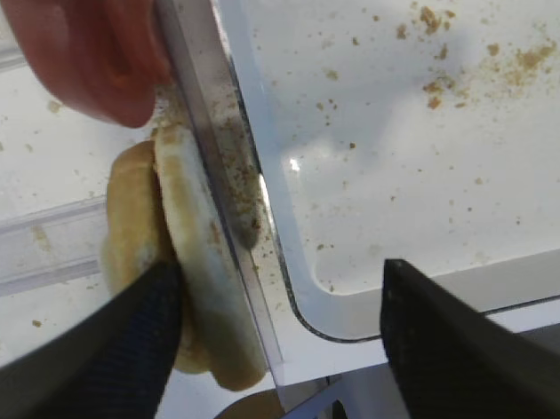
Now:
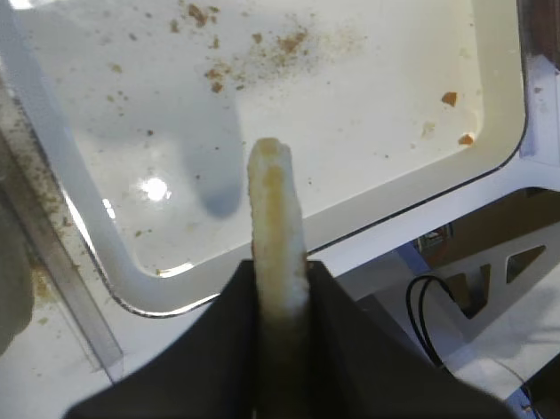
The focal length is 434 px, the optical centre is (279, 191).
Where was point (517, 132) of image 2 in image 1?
out of view
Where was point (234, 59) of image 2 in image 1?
[460, 72]
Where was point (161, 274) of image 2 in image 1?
[334, 292]
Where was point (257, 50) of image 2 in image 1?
[490, 63]
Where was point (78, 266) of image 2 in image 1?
[258, 268]
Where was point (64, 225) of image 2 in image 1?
[252, 226]
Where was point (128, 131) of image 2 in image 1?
[330, 142]
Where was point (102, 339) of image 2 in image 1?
[266, 343]
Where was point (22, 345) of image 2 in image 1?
hidden
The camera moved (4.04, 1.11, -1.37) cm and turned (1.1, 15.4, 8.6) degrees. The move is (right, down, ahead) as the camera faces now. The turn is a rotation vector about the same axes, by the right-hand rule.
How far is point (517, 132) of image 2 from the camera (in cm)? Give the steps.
Match in image 1: out of view, so can't triangulate
Estimated depth ≈ 26.6 cm
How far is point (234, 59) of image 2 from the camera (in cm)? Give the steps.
Match in image 1: (460, 72)
Lens distortion: small
With the camera's turn undone = (460, 72) rotated by (-1.1, -15.4, -8.6) degrees = (317, 73)
Disparity in x = 317 - 234 = 83 px
Pixels from centre = 317 - 279 = 38 px
Depth = (focal length · move right - pixels from centre · move ahead) / disparity = (434 · 4.04 - 38 · (-1.37)) / 83 = (1753.36 - (-52.06)) / 83 = 1805.42 / 83 = 21.8 cm
